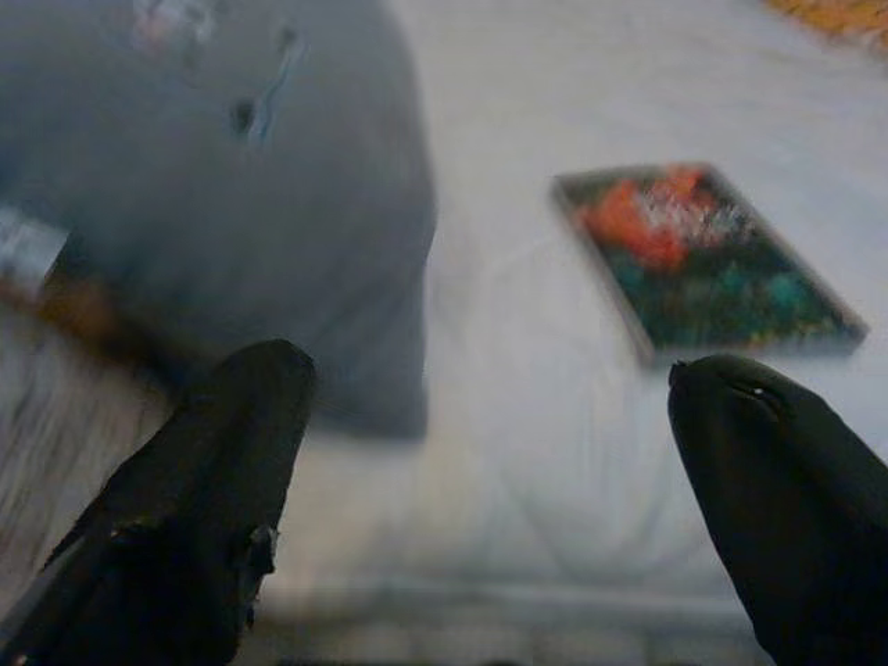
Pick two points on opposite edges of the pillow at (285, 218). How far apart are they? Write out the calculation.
Real size ≈ 16.3 cm
Endpoints: (39, 218), (433, 218)
Size in the image = 433 − 39 = 394 px
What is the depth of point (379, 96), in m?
0.28
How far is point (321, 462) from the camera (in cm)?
28.8
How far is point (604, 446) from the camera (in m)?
0.32
